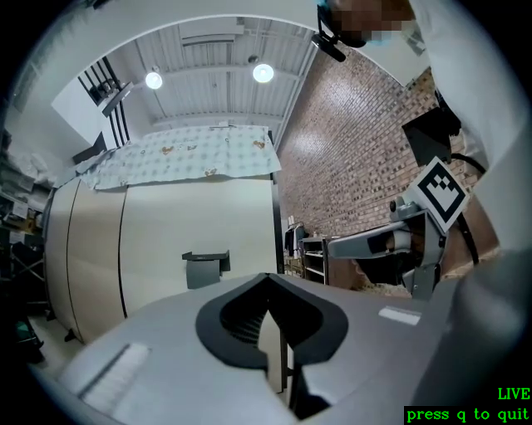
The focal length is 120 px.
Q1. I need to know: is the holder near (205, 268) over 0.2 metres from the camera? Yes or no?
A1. Yes.

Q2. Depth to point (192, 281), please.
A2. Approximately 0.39 metres.

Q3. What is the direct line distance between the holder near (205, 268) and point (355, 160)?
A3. Approximately 2.29 metres.

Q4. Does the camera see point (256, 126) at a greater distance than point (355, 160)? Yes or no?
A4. No.

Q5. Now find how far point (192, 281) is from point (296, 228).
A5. Approximately 3.01 metres.

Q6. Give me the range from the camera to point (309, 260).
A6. Approximately 2.73 metres.

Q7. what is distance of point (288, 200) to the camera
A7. Approximately 4.58 metres.

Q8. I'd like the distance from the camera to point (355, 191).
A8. Approximately 1.71 metres.

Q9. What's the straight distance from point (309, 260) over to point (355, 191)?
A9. Approximately 1.85 metres.

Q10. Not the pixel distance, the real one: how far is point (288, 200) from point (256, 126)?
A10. Approximately 3.95 metres.

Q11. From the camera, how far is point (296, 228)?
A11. Approximately 3.18 metres.

